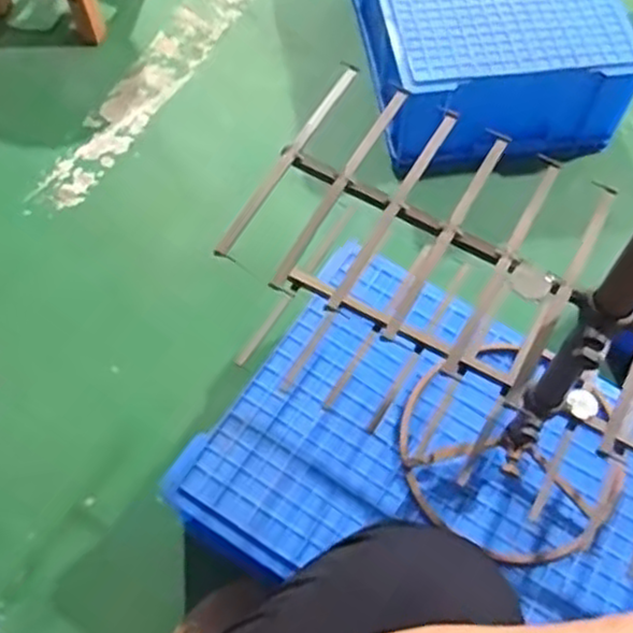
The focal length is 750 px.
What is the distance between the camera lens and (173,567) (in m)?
0.918

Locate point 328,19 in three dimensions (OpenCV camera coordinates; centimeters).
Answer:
(2.0, -49.8, 124.8)

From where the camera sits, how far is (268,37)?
1.218m

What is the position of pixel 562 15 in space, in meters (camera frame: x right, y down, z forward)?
(0.333, -0.407, 0.990)

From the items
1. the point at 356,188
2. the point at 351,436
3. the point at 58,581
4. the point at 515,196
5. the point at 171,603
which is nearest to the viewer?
the point at 356,188

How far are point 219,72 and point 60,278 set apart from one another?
0.412 meters

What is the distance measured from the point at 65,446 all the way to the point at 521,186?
0.731 metres

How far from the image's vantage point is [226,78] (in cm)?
117.7

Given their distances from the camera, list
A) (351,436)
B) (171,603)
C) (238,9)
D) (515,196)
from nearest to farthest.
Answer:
1. (351,436)
2. (171,603)
3. (515,196)
4. (238,9)

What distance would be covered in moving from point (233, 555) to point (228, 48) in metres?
0.786

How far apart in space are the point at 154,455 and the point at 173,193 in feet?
1.278

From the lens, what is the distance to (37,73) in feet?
3.798

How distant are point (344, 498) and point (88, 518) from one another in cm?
32.9

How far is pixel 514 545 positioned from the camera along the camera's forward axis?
0.700 m

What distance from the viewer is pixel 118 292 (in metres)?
1.028

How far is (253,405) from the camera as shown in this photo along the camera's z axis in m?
0.759

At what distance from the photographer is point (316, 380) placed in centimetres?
76.6

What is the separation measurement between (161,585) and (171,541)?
2.06 inches

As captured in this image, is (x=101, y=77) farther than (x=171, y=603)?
Yes

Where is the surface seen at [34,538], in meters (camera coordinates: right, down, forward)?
(-0.316, 0.250, 0.863)

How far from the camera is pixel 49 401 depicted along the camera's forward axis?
956mm

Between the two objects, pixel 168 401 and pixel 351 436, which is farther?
pixel 168 401

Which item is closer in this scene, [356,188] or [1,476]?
[356,188]
